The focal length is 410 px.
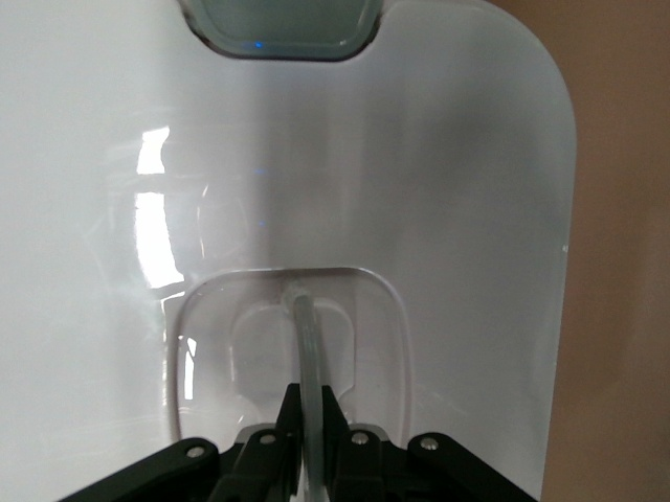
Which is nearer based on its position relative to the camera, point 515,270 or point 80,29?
point 80,29

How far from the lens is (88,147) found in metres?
0.187

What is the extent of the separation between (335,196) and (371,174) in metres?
0.023

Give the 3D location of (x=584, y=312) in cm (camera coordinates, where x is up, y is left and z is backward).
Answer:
(-5.0, -21.8, -35.6)

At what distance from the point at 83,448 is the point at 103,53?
0.642ft

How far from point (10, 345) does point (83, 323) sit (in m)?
0.032

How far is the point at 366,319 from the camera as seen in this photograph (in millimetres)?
239

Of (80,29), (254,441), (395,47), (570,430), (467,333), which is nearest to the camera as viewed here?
(254,441)

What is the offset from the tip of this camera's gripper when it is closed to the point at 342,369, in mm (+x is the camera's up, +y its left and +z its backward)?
(-4, -13, -72)

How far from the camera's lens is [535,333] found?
0.287 m

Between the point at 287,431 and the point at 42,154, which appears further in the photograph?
the point at 42,154

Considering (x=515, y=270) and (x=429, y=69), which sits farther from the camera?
(x=515, y=270)

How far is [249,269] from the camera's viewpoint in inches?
8.61

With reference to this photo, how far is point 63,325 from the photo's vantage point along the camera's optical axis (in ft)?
0.653

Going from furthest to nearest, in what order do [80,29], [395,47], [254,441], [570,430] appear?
1. [570,430]
2. [395,47]
3. [80,29]
4. [254,441]

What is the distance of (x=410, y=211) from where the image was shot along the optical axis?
9.33 inches

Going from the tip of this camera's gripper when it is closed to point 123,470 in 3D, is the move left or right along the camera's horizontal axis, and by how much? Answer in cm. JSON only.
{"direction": "left", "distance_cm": 4.4}

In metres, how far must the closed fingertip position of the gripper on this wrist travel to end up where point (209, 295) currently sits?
0.086

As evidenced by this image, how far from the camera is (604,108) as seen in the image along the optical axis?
1.040 feet

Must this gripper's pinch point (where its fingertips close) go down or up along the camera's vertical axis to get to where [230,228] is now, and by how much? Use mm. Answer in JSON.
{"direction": "up", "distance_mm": 76}

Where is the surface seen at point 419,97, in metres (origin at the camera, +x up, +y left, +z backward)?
(0.086, -0.044, -0.219)

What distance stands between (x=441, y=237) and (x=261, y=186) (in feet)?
0.365

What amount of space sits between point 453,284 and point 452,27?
0.478ft

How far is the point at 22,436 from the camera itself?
20.4 centimetres

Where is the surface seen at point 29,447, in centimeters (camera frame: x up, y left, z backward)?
(-9.8, 15.7, -20.5)

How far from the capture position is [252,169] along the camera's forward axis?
0.686 ft

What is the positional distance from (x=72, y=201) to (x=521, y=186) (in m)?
0.250
